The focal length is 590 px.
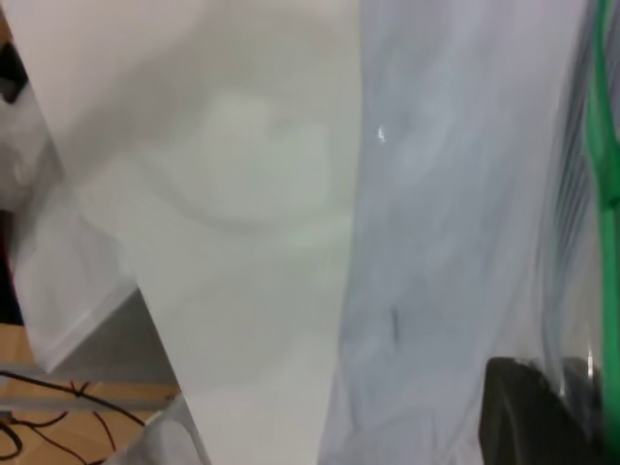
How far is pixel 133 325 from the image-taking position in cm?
102.3

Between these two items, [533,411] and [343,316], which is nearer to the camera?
[533,411]

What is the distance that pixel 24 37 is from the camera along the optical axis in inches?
23.94

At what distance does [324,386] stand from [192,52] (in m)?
0.28

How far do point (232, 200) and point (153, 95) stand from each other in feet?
0.44

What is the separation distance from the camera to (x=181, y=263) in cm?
42.0

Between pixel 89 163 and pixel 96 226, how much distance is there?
0.06 metres

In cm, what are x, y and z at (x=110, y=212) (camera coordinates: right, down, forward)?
(-15.5, -2.0, 47.4)

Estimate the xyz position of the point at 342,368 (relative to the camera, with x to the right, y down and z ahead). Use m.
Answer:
(0.021, 0.073, 0.328)

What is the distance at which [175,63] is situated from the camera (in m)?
0.47

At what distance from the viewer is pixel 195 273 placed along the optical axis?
41.1cm

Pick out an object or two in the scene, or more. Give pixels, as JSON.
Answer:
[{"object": "green strip", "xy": [603, 174]}]

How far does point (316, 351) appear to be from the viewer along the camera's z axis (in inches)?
13.56

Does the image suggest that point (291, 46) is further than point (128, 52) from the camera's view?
No

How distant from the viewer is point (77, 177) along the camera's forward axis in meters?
0.51

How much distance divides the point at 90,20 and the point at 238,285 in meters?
0.32

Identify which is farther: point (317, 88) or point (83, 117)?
point (83, 117)

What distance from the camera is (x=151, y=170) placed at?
458mm
